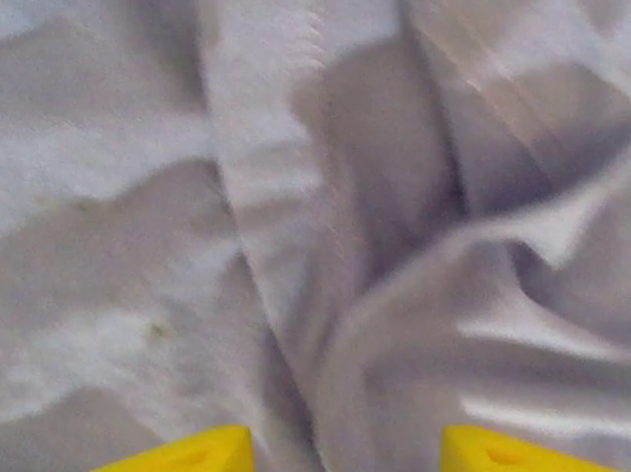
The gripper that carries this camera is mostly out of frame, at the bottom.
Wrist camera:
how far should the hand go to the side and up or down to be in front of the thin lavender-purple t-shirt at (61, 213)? Approximately 0.056 m to the left and 0.024 m up.
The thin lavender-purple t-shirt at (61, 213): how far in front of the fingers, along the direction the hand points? Roughly 0.039 m.
